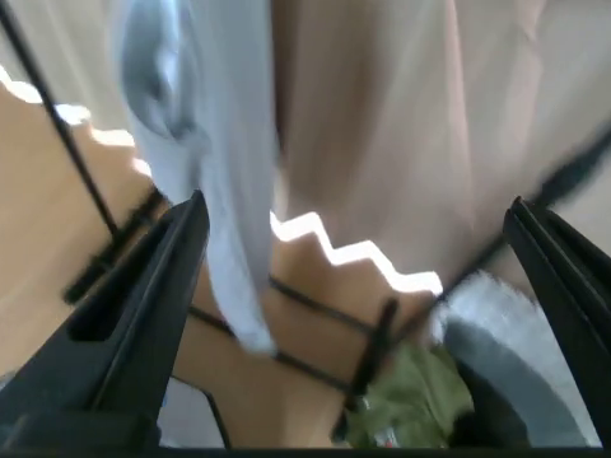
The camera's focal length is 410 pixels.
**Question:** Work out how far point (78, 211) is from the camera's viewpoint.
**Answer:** approximately 1101 mm

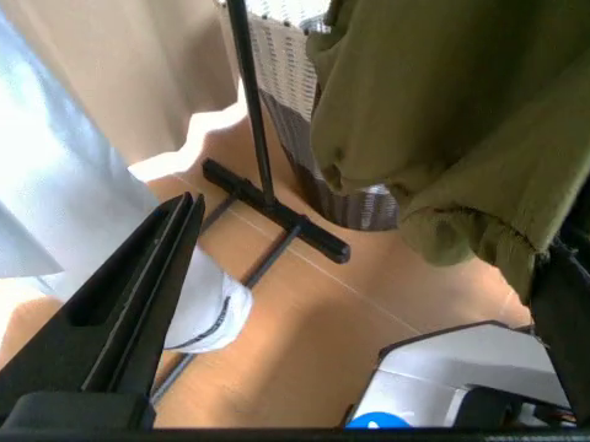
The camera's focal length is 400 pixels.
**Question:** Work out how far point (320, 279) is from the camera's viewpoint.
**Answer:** approximately 811 mm

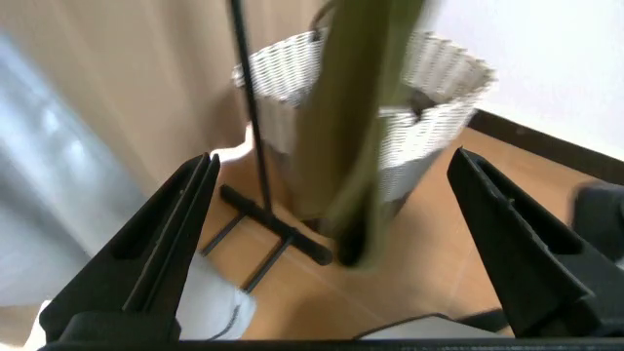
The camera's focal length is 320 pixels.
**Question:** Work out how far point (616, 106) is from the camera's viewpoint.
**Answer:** approximately 935 mm

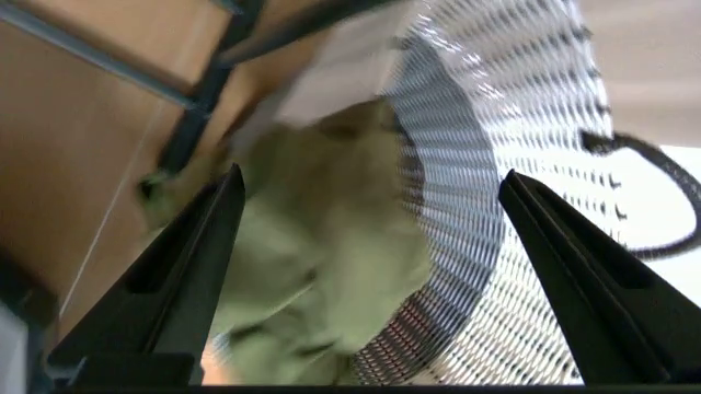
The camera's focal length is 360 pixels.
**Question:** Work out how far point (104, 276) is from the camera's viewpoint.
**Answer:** approximately 547 mm

